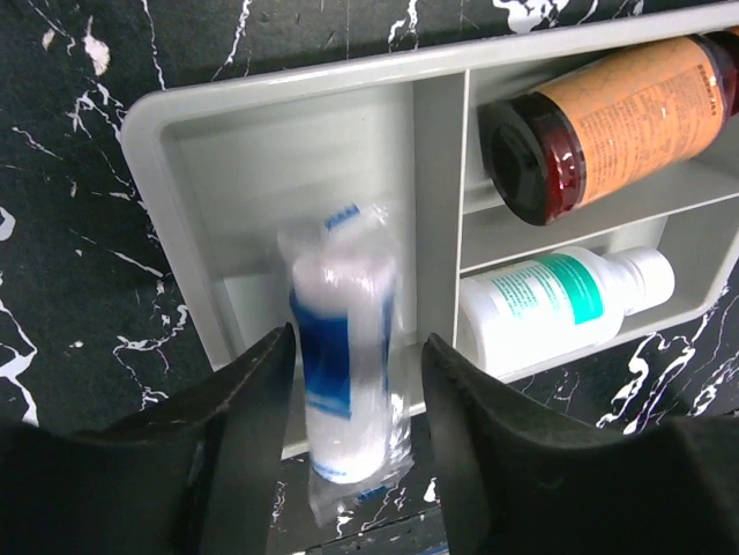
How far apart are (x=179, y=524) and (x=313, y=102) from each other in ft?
0.40

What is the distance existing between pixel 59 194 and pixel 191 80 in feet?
0.17

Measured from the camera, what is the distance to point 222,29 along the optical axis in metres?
0.13

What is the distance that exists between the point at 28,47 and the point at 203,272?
0.235 ft

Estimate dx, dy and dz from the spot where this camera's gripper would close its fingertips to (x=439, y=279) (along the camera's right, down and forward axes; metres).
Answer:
(0.032, -0.019, 0.025)

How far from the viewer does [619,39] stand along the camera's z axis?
0.13m

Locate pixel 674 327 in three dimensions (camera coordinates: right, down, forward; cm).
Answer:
(20.8, 3.1, 29.7)

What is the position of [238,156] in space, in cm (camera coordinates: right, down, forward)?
(-4.0, -4.0, 14.7)

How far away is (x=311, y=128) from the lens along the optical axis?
14.8cm

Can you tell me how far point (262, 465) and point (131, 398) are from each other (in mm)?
112

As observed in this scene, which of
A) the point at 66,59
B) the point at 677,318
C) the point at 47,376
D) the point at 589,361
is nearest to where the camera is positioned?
the point at 66,59

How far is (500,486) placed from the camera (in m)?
0.06

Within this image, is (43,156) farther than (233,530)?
Yes

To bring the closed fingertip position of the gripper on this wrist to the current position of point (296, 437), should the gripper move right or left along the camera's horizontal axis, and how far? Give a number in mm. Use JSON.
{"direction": "left", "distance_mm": 25}

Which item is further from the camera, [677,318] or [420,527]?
[420,527]

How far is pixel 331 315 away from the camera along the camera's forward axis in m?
0.12

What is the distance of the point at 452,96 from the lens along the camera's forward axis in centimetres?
12.8

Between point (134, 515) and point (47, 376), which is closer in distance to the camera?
point (134, 515)

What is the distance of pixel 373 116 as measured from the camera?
0.501 ft

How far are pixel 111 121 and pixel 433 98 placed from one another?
0.313 ft

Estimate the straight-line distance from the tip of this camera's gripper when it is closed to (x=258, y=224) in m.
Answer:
0.05

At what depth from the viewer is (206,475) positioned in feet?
0.22

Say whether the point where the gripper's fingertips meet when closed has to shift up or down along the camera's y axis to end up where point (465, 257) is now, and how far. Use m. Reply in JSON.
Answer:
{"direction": "up", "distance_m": 0.027}

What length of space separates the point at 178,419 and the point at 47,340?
118 millimetres

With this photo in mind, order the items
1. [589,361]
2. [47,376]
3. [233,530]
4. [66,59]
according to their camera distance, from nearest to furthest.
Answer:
1. [233,530]
2. [66,59]
3. [47,376]
4. [589,361]

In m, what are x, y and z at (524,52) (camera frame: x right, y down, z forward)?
(0.044, -0.061, 0.120)

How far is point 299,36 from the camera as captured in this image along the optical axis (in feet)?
0.44
